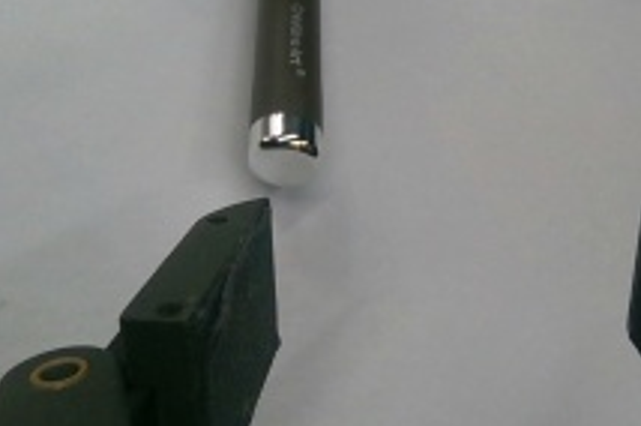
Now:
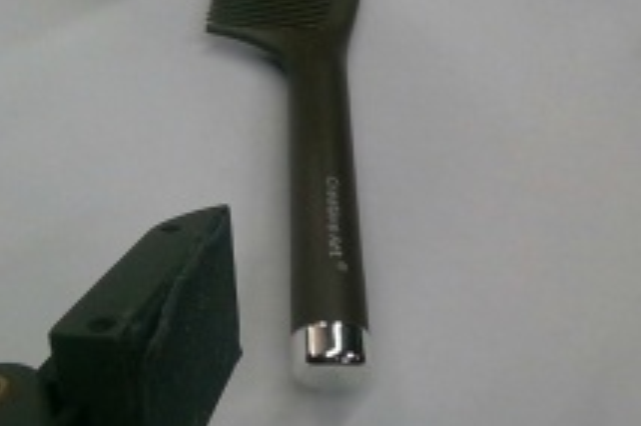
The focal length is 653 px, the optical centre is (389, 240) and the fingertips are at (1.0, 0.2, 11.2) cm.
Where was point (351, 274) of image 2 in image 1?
[309, 82]
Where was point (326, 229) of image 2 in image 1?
[288, 45]
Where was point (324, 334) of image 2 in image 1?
[280, 122]
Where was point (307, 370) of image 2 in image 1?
[260, 156]
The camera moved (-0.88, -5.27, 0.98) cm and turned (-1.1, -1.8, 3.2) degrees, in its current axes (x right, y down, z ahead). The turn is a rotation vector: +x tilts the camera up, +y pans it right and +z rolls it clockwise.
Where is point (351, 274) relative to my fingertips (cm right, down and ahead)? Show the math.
In image 1: (309, 82)
Lens distortion: small
Corrected for the turn = (309, 82) rotated by (1.1, 1.8, -3.2) degrees = (320, 73)
Shift in y = 73 - 274 = -201 px
Pixels from centre = 73 - 240 = -167 px
Depth = (focal length × move down - pixels from centre × move ahead) / shift = (653 × (-5.27) - (-167) × 0.98) / (-201) = (-3441.31 - (-163.66)) / (-201) = -3277.65 / (-201) = 16.3 cm
Right of the camera = (x - centre x) × depth / focal length = (351 - 389) × 16.3 / 653 = -0.9 cm
Down from the camera = (y - centre y) × depth / focal length = (274 - 240) × 16.3 / 653 = 0.8 cm
From the fingertips = (right, down, depth) - fingertips = (-0.9, 0.8, 16.3) - (1.0, 0.2, 11.2) = (-1.9, 0.6, 5.1) cm
Between the fingers? no
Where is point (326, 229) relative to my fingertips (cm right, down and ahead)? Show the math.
In image 1: (288, 45)
Lens distortion: small
Corrected for the turn = (288, 45) rotated by (1.1, 1.8, -3.2) degrees = (297, 38)
Shift in y = 38 - 229 = -191 px
Pixels from centre = 38 - 240 = -202 px
Depth = (focal length × move down - pixels from centre × move ahead) / shift = (653 × (-5.27) - (-202) × 0.98) / (-191) = (-3441.31 - (-197.96)) / (-191) = -3243.35 / (-191) = 17.0 cm
Right of the camera = (x - centre x) × depth / focal length = (326 - 389) × 17.0 / 653 = -1.6 cm
Down from the camera = (y - centre y) × depth / focal length = (229 - 240) × 17.0 / 653 = -0.3 cm
From the fingertips = (right, down, depth) - fingertips = (-1.6, -0.3, 17.0) - (1.0, 0.2, 11.2) = (-2.6, -0.5, 5.8) cm
Between the fingers? no
